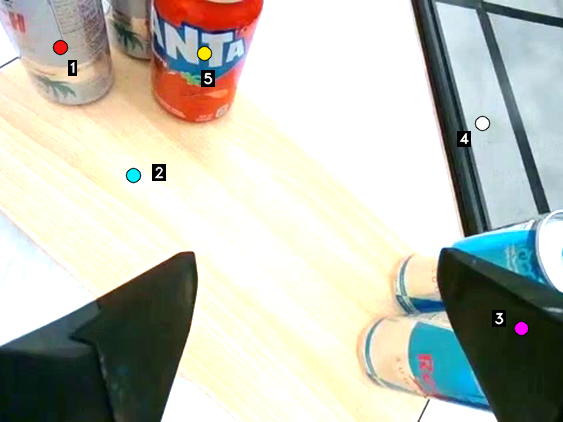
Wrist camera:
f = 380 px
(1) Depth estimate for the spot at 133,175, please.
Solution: 28.3 cm
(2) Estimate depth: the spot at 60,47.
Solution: 22.3 cm
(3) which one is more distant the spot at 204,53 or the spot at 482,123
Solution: The spot at 482,123
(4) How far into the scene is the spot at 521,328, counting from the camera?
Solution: 7.4 cm
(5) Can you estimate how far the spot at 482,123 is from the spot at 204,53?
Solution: 175.8 cm
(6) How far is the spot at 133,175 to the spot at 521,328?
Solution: 26.7 cm
